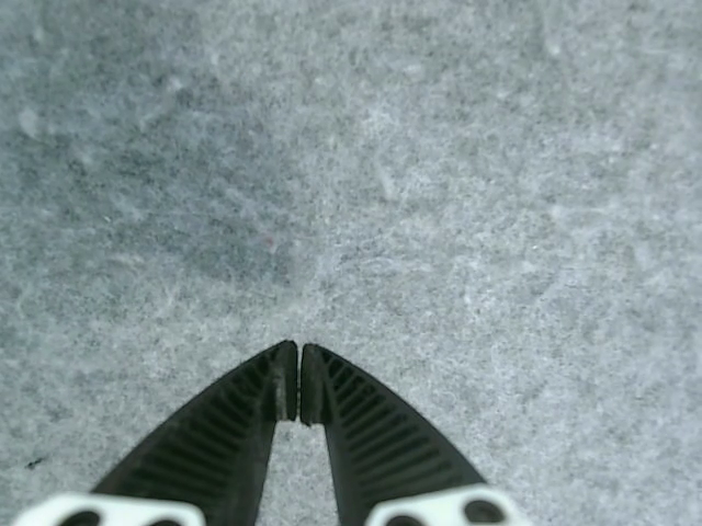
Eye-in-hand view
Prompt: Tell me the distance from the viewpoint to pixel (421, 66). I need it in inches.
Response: 5.6 in

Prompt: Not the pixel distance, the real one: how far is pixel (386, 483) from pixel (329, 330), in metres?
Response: 0.074 m

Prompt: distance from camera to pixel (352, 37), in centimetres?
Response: 14.1 cm

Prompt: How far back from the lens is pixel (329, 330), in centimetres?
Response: 15.4 cm

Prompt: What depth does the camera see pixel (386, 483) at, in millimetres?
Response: 82 mm

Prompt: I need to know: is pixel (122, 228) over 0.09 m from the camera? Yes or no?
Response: yes

